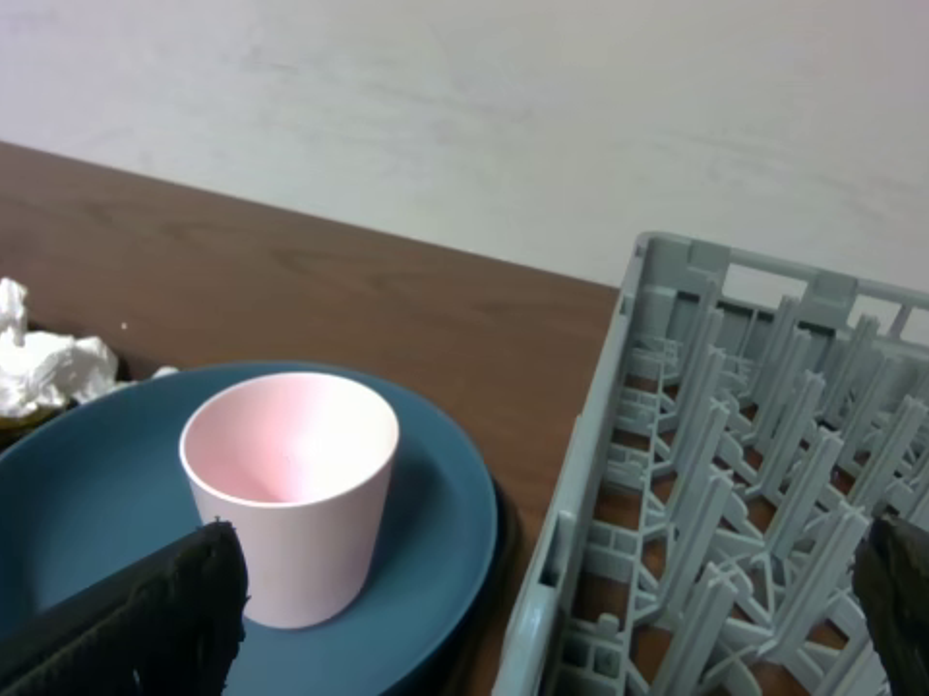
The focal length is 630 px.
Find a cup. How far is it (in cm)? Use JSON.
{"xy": [289, 441], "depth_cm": 26.7}
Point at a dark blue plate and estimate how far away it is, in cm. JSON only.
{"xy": [78, 501], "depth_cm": 26.7}
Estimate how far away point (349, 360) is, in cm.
43.8
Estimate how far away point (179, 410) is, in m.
0.308
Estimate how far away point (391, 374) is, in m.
0.432
